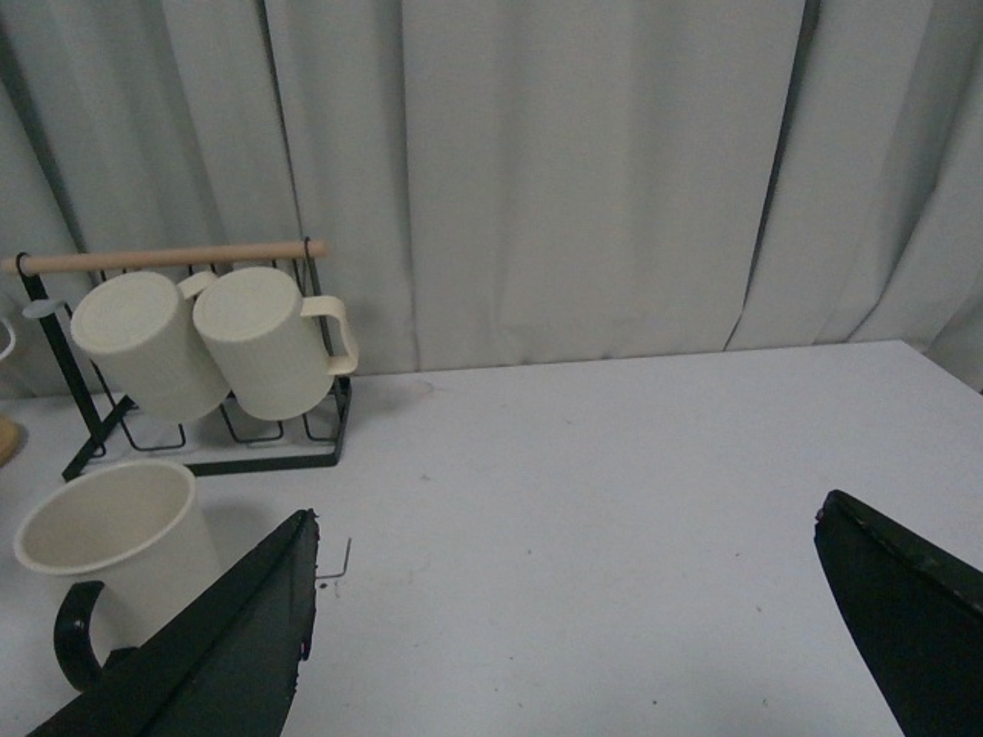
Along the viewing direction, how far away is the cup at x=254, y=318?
42.7 cm.

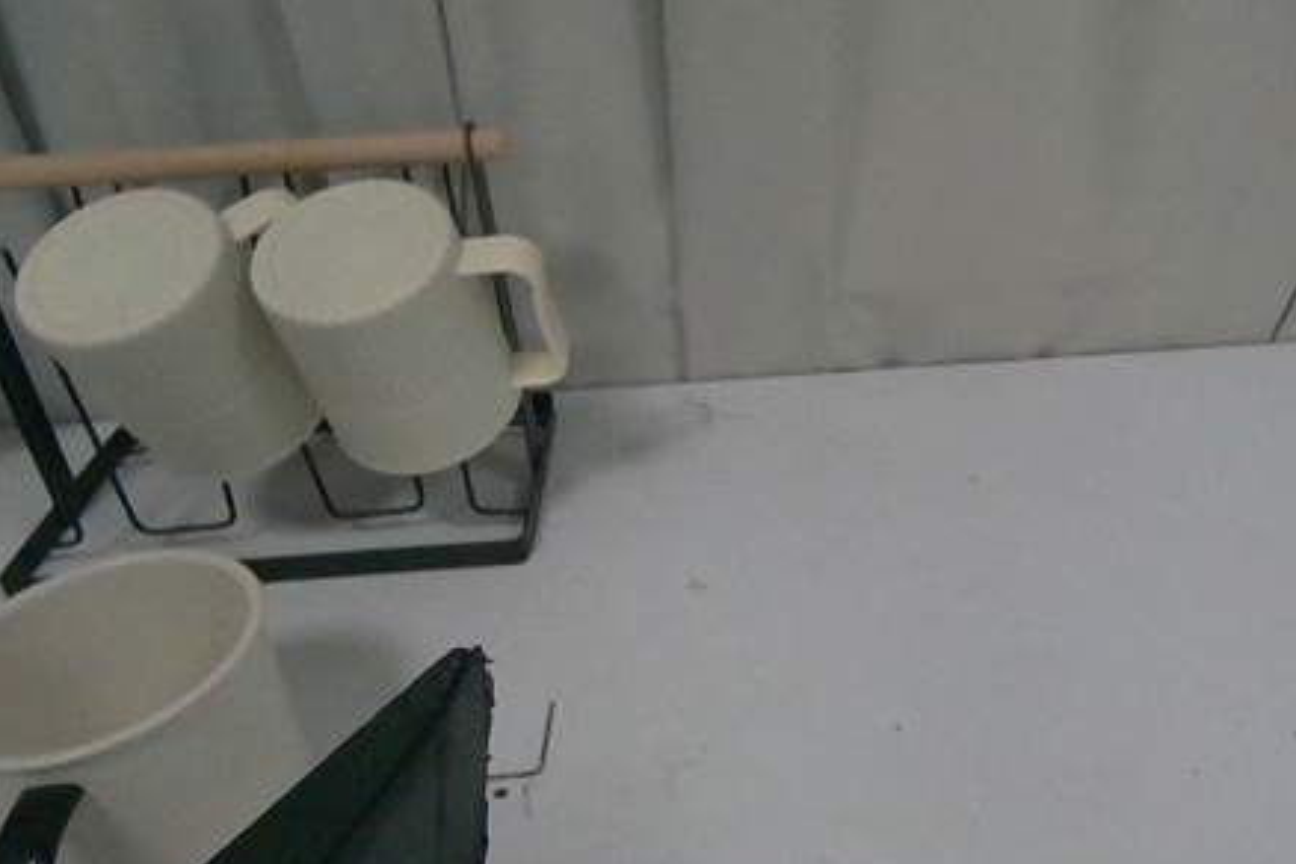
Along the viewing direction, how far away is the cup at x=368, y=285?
42.6 cm.

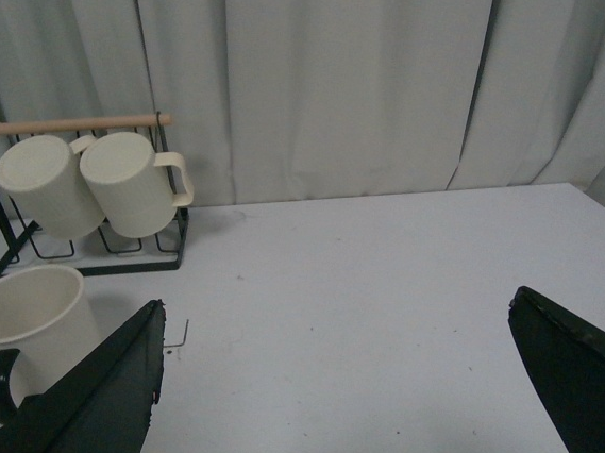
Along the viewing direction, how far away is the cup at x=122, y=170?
42.7 cm.

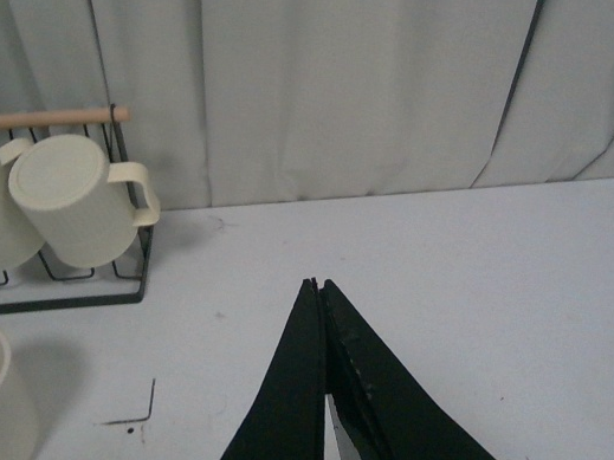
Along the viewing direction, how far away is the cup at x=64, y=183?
36.0 cm.

